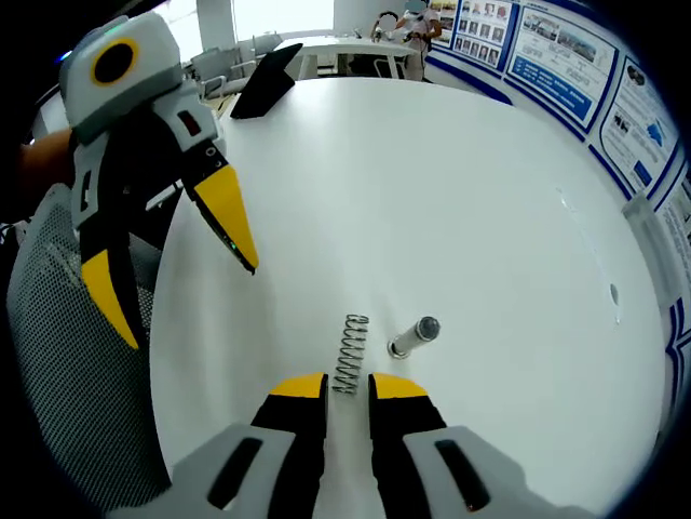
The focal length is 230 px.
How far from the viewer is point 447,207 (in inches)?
8.27

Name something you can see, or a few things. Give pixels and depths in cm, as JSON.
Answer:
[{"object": "pin", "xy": [412, 336], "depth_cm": 9.9}, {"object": "spring", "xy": [350, 355], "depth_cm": 14.1}]

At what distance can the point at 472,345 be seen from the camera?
0.145 m

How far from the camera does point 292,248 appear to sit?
0.593 ft

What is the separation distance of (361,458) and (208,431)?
4.20 inches

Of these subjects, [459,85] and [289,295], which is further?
[459,85]

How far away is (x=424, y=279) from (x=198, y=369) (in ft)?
0.612

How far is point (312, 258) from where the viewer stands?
17.6cm

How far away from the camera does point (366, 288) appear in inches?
6.51

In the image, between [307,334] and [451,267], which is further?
[451,267]

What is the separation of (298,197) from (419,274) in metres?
0.132

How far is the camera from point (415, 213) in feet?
0.666

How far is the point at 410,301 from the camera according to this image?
161mm

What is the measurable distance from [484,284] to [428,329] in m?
0.111

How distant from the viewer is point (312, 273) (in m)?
0.170

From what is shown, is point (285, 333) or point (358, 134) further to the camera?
point (358, 134)

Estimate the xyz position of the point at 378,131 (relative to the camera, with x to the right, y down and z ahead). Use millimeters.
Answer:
(41, -192, 280)

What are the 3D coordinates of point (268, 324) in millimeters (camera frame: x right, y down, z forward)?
(-57, 40, 149)
